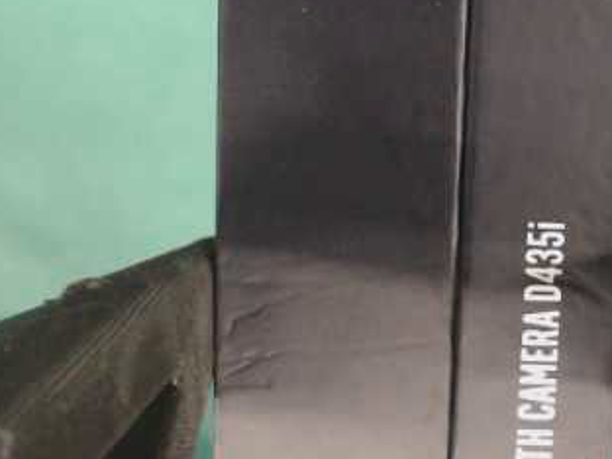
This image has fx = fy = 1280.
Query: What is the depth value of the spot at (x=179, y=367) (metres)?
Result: 0.142 metres
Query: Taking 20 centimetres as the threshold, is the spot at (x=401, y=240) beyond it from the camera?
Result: no
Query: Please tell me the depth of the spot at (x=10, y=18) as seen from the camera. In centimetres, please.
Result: 53.0 centimetres
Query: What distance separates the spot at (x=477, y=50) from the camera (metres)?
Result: 0.140 metres
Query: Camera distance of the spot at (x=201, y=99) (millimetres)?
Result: 520 millimetres
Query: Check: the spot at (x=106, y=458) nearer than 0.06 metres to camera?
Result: no
